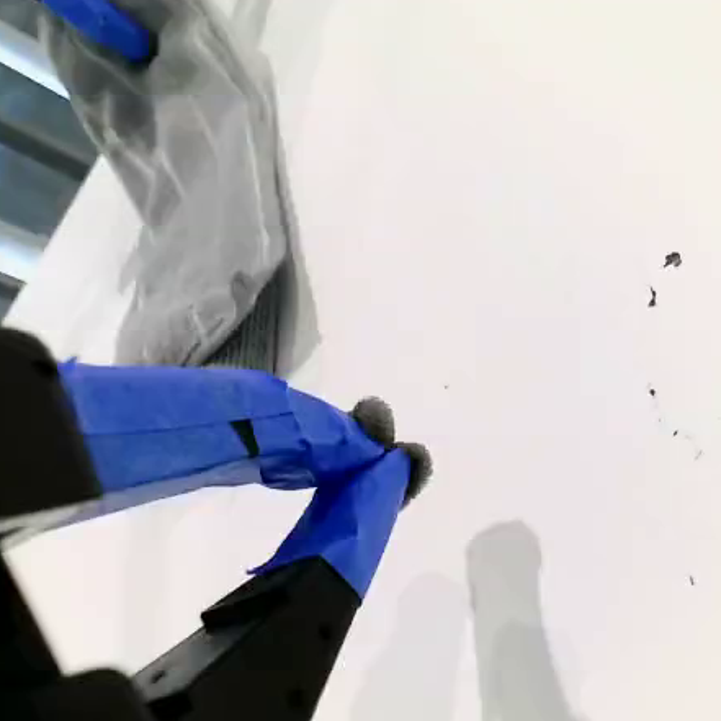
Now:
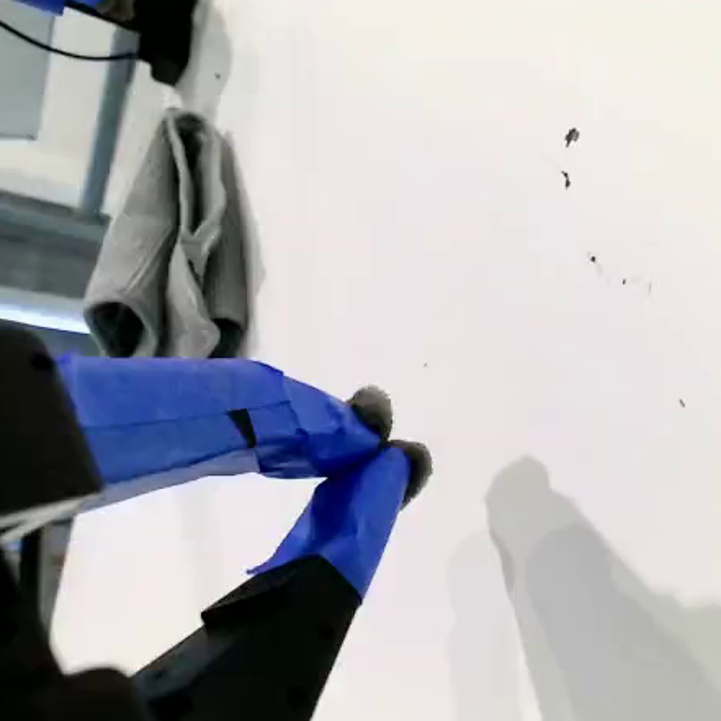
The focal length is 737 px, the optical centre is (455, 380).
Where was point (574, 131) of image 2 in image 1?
[676, 256]
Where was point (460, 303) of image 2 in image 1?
[504, 354]
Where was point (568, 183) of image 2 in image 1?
[652, 303]
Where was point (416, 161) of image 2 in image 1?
[506, 187]
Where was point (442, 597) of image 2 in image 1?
[394, 615]
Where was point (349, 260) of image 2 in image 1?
[403, 244]
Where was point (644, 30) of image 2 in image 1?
out of view
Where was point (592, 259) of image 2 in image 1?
[651, 391]
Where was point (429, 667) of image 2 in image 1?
[360, 670]
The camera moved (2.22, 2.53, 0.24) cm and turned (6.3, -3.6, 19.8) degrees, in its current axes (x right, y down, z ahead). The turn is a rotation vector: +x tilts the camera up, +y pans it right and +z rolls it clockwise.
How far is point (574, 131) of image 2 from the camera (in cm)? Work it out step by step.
Match in image 1: (676, 256)
Lens distortion: small
With the camera's turn undone = (676, 256) rotated by (-6.3, 3.6, -19.8) degrees = (680, 260)
Disparity in y = 260 − 131 = 129 px
Pixels from centre = 260 − 380 = -120 px
Depth = (focal length × move down − pixels from centre × move ahead) / disparity = (737 × 2.53 − (-120) × 0.24) / 129 = (1864.61 − (-28.8)) / 129 = 1893.41 / 129 = 14.7 cm
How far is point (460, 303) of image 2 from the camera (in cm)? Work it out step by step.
Match in image 1: (504, 354)
Lens distortion: small
With the camera's turn undone = (504, 354) rotated by (-6.3, 3.6, -19.8) degrees = (552, 410)
Disparity in y = 410 − 303 = 107 px
Pixels from centre = 410 − 380 = 30 px
Depth = (focal length × move down − pixels from centre × move ahead) / disparity = (737 × 2.53 − 30 × 0.24) / 107 = (1864.61 − 7.2) / 107 = 1857.41 / 107 = 17.4 cm
